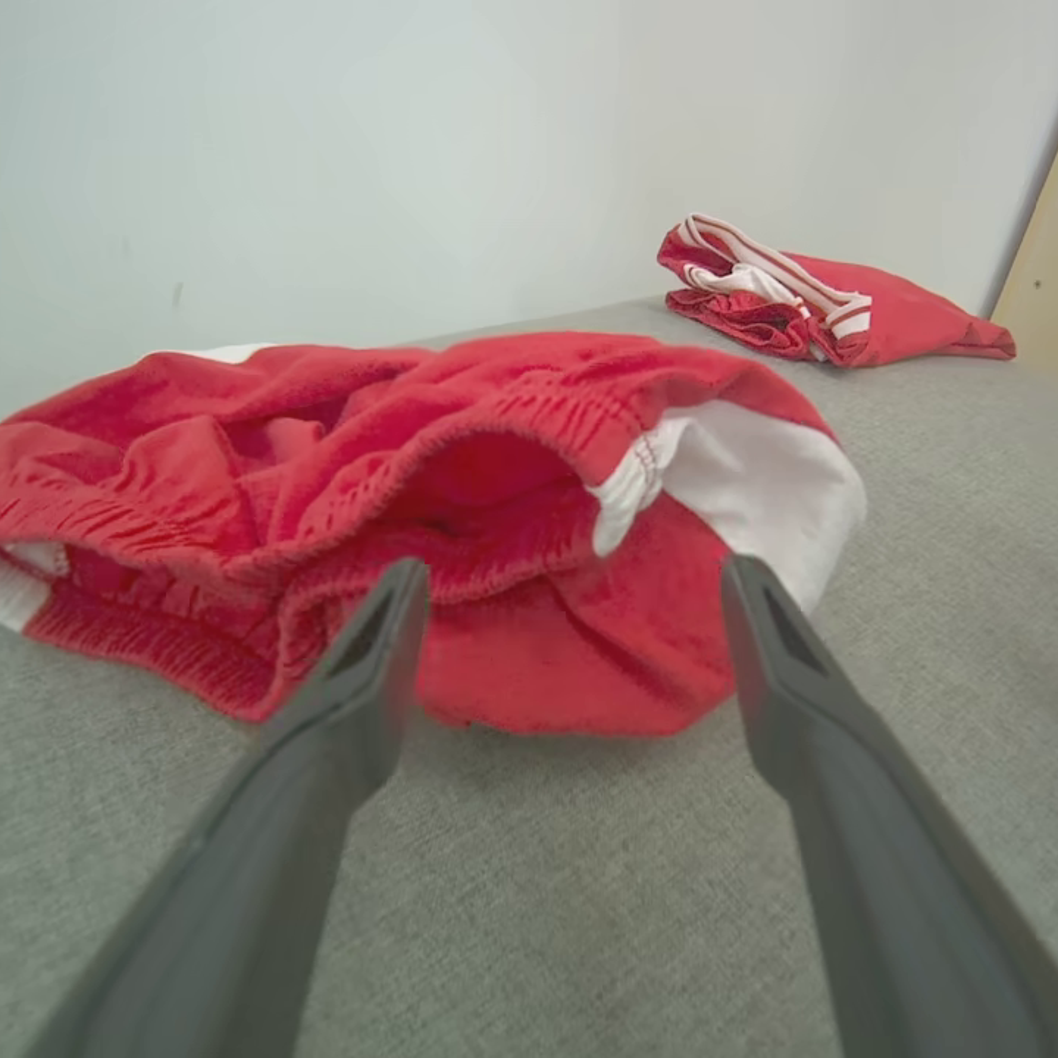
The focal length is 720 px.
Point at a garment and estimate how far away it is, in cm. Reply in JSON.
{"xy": [804, 306], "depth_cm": 41.5}
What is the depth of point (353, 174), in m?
0.498
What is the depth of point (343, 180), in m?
0.496
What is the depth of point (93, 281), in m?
0.435
